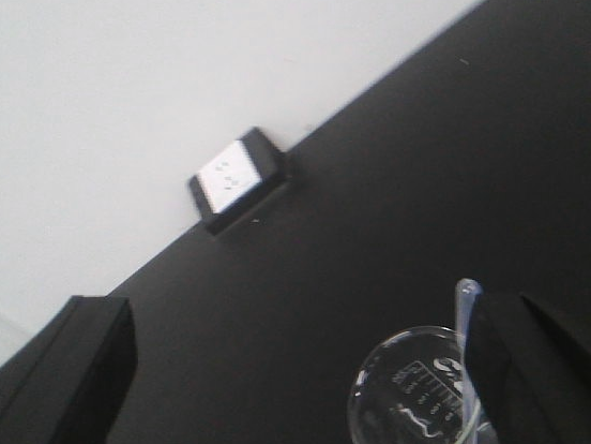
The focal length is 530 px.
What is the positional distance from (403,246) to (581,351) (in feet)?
1.31

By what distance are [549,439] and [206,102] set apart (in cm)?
73.1

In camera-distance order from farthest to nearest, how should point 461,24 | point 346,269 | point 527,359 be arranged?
point 461,24, point 346,269, point 527,359

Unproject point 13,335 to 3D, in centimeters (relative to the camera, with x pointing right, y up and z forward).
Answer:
(-50.0, -20.0, 96.1)

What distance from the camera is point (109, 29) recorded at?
27.30 inches

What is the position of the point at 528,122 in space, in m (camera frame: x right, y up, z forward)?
(0.212, 0.090, 0.476)

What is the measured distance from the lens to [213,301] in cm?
65.9

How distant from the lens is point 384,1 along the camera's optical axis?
0.70m

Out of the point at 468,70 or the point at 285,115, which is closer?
the point at 468,70

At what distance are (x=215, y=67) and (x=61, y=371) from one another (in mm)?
691

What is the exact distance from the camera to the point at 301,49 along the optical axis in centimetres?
72.8

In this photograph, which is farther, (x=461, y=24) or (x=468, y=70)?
(x=461, y=24)

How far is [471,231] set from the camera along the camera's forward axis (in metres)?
0.44

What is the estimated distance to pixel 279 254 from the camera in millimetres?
623

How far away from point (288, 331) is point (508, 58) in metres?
0.37

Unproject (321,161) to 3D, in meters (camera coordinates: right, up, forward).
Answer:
(0.036, 0.082, 0.710)

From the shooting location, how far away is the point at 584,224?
14.47 inches

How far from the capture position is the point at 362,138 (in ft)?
2.21

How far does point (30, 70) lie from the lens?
714 mm

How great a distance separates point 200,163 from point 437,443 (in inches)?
24.61

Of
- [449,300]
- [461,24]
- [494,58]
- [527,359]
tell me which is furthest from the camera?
[461,24]

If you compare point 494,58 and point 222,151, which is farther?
point 222,151

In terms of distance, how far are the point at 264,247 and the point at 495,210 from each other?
307 millimetres
